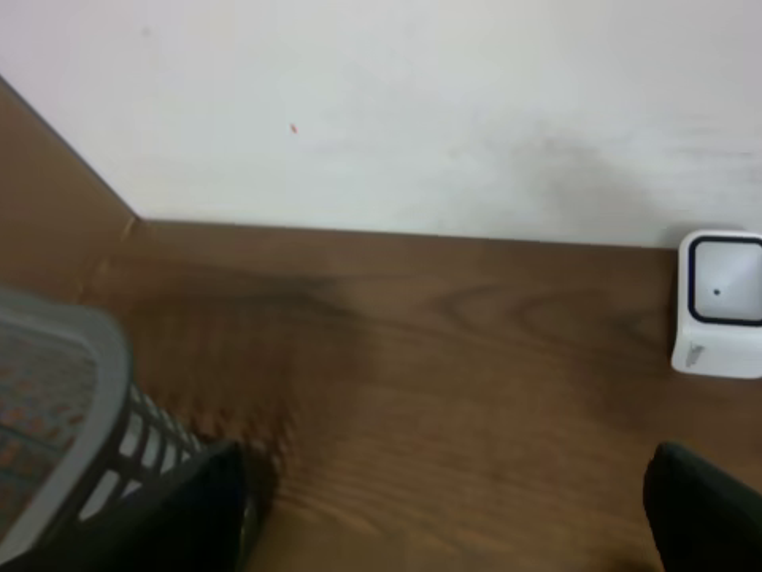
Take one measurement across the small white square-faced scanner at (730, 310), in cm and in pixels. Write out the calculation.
Real size ≈ 13.8 cm
Opposite edges: (726, 375), (736, 231)
Size in pixels = sqrt((736 - 726)^2 + (375 - 231)^2) = 144 px
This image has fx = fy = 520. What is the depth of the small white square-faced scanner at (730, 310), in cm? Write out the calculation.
Distance from the camera = focal length * real size / size in pixels = 520 * 13.8 / 144 = 49.8 cm
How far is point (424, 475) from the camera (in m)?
0.502
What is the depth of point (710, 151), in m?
0.478
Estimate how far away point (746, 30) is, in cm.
38.2
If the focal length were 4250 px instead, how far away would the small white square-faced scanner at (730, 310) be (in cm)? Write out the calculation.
Distance from the camera = focal length * real size / size in pixels = 4250 * 13.8 / 144 = 407.3 cm
